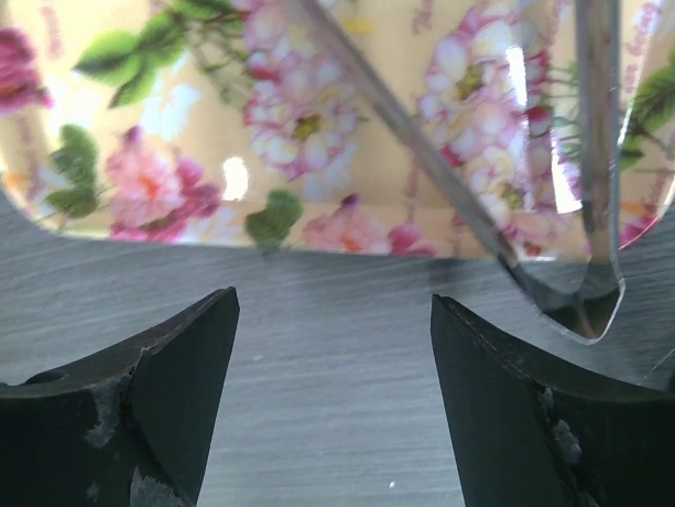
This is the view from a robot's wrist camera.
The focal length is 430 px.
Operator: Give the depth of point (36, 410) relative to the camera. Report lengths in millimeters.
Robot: 53 mm
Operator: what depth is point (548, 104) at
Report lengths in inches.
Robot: 5 in
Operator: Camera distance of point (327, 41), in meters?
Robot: 0.13 m
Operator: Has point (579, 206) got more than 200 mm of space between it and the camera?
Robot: no
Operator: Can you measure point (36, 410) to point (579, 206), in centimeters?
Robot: 14 cm
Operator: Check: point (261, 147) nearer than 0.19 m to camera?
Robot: yes
